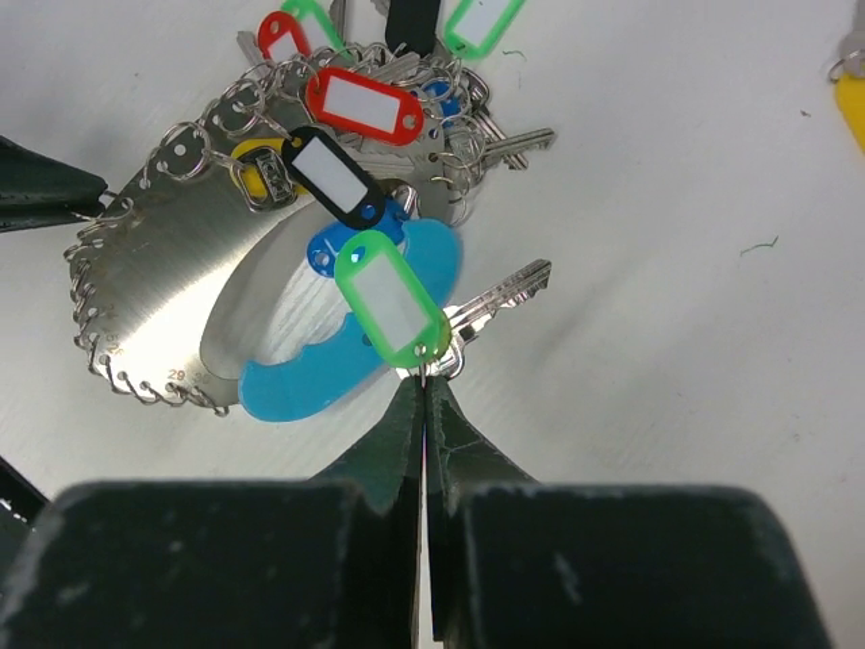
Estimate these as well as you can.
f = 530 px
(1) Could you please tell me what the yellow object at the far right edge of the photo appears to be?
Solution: It appears to be a yellow key tag on a metal ring, only partly in view.
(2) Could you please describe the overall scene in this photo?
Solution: A curved metal plate with a blue handle lies on a pale surface, with many small rings along its perforated edge. Keys with red, green, black, blue and yellow tags are bunched around it. Dark gripper jaws reach in from the bottom, with their tips at the end of a green key tag.
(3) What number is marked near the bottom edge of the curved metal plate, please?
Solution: The number 29.
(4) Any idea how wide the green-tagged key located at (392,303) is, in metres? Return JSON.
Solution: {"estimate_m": 0.022}
